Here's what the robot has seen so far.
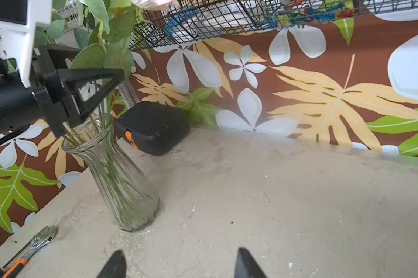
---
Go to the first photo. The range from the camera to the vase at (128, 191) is 45.6 centimetres.
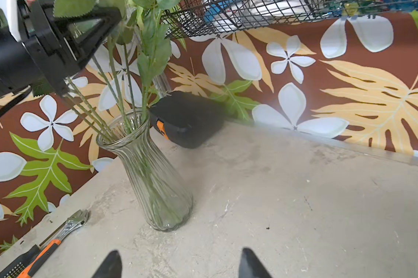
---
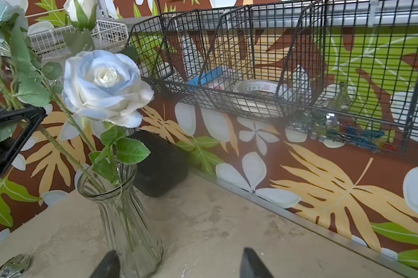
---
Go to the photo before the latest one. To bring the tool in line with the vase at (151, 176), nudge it left.
